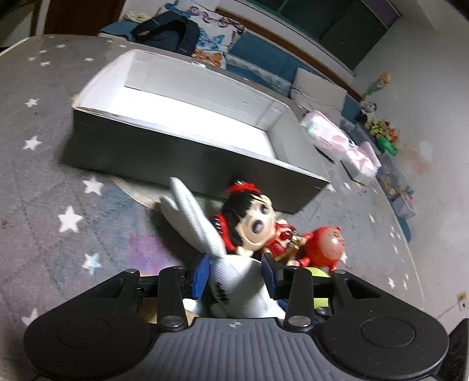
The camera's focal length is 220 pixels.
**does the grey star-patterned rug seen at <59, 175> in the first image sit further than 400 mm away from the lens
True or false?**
false

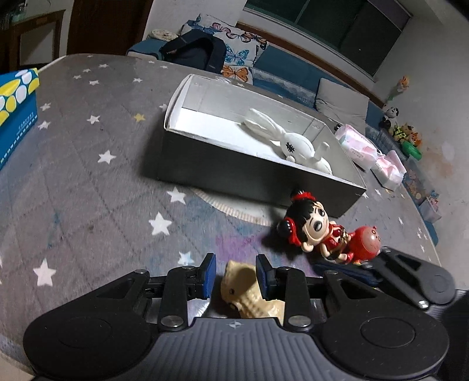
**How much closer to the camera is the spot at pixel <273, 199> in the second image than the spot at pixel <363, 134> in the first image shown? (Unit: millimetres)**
1703 mm

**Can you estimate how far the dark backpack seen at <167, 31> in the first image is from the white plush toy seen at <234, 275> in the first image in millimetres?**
1341 mm

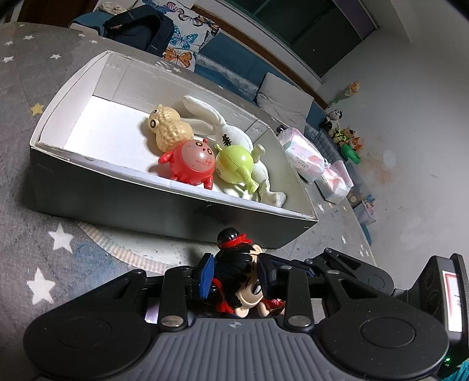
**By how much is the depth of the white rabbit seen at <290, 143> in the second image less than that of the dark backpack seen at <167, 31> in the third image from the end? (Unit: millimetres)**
554 mm

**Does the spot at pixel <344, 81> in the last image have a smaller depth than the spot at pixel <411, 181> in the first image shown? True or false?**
false

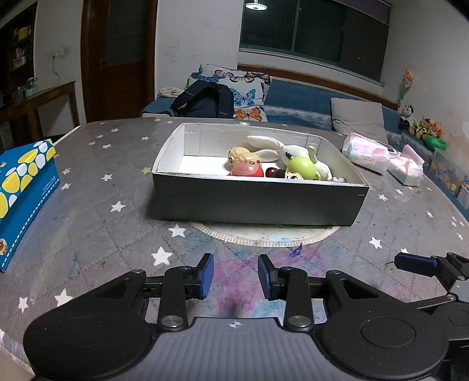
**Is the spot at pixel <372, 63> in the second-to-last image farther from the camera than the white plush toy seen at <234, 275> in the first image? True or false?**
true

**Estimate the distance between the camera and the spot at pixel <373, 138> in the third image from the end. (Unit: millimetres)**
2033 mm

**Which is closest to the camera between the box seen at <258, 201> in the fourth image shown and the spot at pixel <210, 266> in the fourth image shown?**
the spot at pixel <210, 266> in the fourth image shown

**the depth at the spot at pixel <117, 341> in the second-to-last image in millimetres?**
45 mm

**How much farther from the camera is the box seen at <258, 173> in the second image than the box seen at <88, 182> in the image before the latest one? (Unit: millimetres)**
131 mm

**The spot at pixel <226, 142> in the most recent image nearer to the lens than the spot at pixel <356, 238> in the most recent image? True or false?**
false

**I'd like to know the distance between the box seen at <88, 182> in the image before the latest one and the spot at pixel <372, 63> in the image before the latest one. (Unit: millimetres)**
3211 mm

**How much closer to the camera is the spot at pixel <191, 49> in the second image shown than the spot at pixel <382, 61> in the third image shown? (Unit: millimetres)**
808 mm

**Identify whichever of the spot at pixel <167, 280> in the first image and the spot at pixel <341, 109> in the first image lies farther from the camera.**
the spot at pixel <341, 109> in the first image

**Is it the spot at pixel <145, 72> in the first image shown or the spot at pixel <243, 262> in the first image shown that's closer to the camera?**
the spot at pixel <243, 262> in the first image shown

